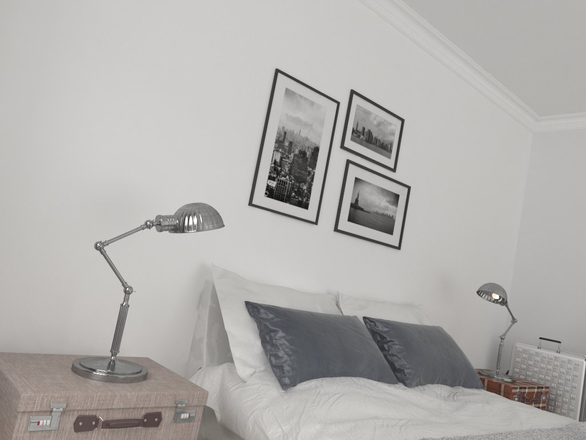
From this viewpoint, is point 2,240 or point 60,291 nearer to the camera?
point 2,240

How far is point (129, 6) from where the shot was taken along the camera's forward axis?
235 centimetres

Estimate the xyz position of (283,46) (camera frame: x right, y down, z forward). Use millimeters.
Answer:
(-55, -1011, 2963)

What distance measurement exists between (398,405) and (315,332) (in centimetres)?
50

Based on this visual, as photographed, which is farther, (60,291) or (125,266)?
(125,266)

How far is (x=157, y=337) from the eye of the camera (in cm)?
252

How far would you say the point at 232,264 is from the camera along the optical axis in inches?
110

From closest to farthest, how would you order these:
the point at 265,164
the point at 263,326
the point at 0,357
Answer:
the point at 0,357 < the point at 263,326 < the point at 265,164

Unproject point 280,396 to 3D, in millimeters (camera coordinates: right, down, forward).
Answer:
(-52, 742, 2134)

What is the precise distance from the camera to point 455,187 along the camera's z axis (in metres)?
4.25

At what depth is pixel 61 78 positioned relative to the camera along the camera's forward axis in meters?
2.17

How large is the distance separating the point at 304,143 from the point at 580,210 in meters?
3.05

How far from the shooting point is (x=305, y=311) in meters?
2.58

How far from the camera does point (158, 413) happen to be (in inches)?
69.1

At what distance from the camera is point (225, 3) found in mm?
2690

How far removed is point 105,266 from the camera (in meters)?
2.33

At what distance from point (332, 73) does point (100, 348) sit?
2.11 metres

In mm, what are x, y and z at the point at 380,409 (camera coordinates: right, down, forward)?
(372, 800, 2148)

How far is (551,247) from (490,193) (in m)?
0.83

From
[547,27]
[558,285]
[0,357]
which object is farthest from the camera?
[558,285]

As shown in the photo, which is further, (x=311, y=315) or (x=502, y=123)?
(x=502, y=123)

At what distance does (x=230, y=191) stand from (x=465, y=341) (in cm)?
281

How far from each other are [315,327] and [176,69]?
1444mm
